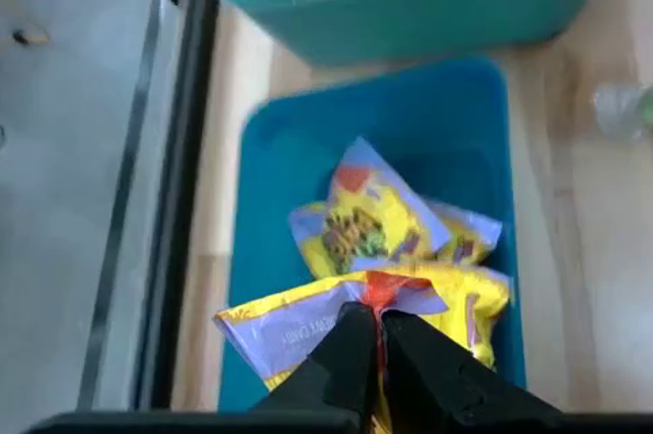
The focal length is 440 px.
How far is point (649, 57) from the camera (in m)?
0.215
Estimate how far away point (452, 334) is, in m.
0.181
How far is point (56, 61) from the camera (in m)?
1.990
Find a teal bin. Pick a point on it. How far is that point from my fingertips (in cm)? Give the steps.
Where the fingertips would meet: at (378, 319), depth ≈ 11.0 cm
Teal bin: at (338, 29), depth ≈ 23.3 cm
Forward = object depth − fingertip depth = 23.3 − 11.0 = 12.3 cm
Right of the fingertips ≈ -1.0 cm
Down from the fingertips ≈ -13.3 cm
Distance = √(forward² + right² + down²) = √(12.3² + (-1.0)² + (-13.3)²) = 18.1 cm
